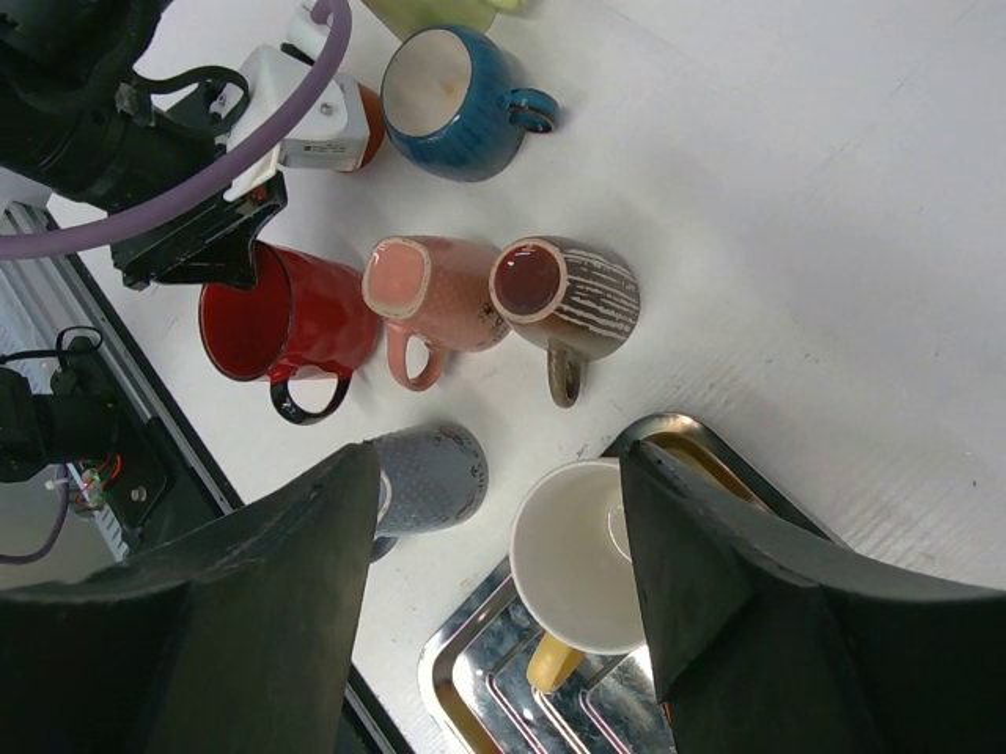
In reality, the blue mug at x=459, y=118 is 9 centimeters wide.
The red mug at x=305, y=314 has a depth from the camera of 37 centimeters.
